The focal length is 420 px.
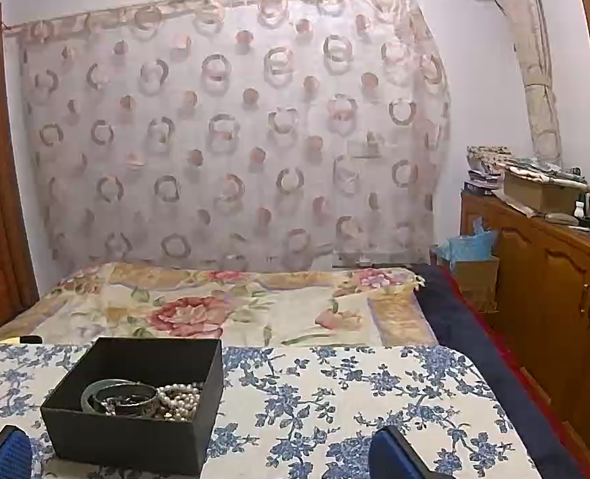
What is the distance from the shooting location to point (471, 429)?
32.9 cm

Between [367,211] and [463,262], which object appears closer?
[463,262]

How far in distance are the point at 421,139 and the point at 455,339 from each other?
53.43 inches

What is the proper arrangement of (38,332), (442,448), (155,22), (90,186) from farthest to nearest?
(90,186) → (155,22) → (38,332) → (442,448)

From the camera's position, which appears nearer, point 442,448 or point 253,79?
point 442,448

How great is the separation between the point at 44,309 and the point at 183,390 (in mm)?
1074

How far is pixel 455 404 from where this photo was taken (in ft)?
1.199

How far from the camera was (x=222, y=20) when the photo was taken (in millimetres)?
1973

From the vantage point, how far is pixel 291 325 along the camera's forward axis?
1.170 m

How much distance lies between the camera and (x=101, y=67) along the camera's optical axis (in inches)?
77.40

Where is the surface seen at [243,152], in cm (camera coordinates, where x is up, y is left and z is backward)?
(45.8, 25.5, -214.2)

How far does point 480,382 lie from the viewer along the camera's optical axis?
15.71 inches

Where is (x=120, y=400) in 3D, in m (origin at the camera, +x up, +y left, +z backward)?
(-0.147, 0.159, -0.338)

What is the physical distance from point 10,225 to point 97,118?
3.208 feet

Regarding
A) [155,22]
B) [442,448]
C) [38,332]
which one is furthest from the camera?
[155,22]

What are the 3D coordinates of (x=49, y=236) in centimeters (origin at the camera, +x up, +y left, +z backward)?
(5.9, 142.2, -215.4)

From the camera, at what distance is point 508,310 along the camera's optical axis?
5.651 feet

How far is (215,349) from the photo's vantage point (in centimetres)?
37.8

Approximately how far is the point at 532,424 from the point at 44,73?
2594 millimetres

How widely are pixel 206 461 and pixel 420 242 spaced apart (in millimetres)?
2117

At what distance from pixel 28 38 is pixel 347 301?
7.319 feet

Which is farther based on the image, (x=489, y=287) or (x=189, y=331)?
(x=489, y=287)

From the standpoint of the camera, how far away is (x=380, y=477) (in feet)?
0.317
